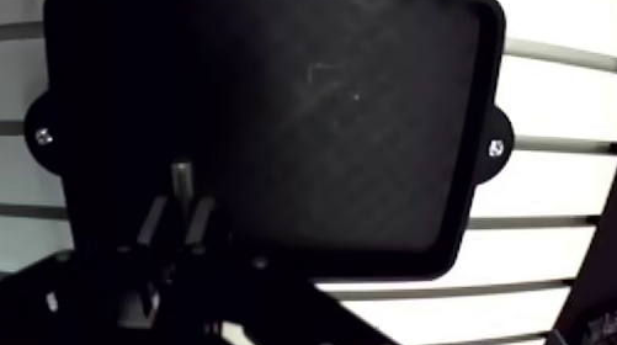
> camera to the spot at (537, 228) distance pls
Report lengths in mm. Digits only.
264
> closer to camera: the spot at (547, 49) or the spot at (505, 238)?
spot at (547, 49)
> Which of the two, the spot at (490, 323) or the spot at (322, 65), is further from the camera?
spot at (490, 323)
